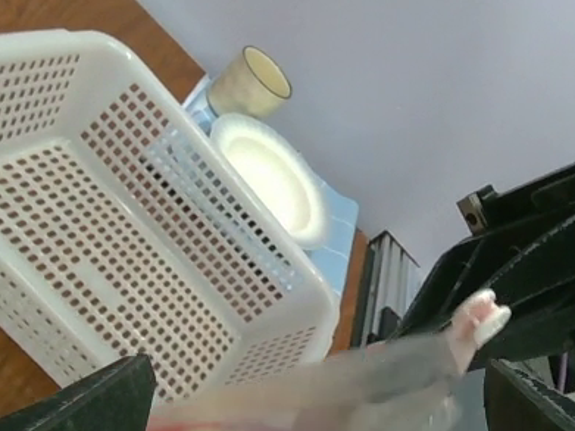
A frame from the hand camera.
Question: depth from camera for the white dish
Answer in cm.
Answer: 79.8 cm

